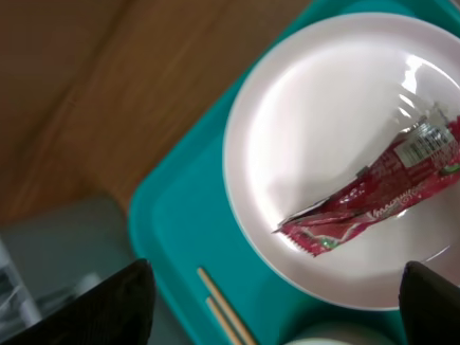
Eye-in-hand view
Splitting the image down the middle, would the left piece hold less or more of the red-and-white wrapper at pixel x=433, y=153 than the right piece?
less
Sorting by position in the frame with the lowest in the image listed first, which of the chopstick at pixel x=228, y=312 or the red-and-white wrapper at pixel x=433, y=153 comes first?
the chopstick
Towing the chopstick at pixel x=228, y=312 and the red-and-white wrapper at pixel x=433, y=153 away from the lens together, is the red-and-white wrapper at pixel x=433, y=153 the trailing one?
yes
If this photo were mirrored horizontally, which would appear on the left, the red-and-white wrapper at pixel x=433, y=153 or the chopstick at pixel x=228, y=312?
the red-and-white wrapper
